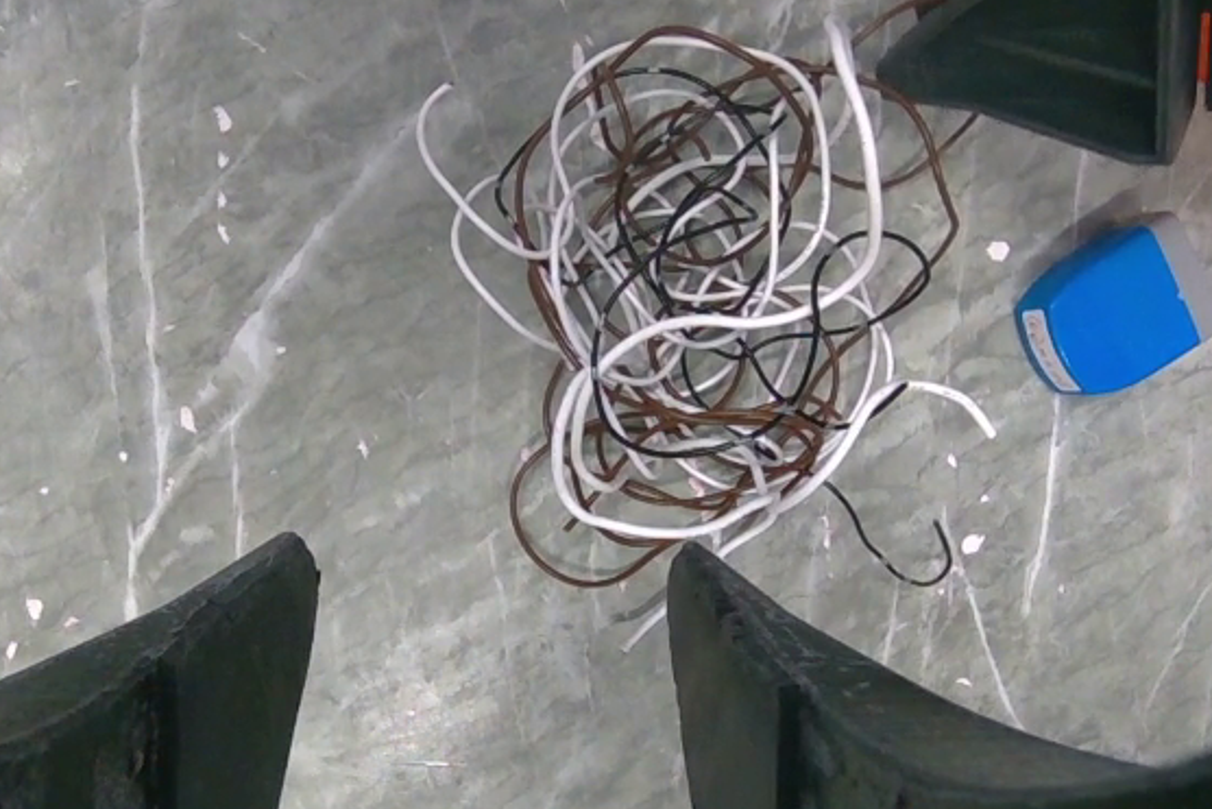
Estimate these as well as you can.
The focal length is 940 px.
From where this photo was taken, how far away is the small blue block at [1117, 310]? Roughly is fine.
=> 11 inches
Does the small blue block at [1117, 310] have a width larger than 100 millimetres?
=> No
